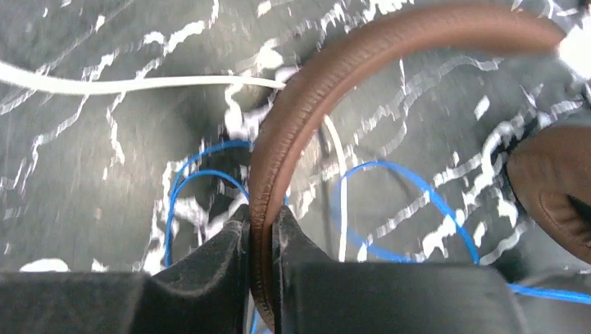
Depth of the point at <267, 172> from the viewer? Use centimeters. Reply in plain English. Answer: The point at <267, 172> sits about 12.0 centimeters away.
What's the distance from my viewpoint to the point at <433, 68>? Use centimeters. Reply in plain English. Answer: Roughly 16.7 centimeters.
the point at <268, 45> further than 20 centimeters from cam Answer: No.
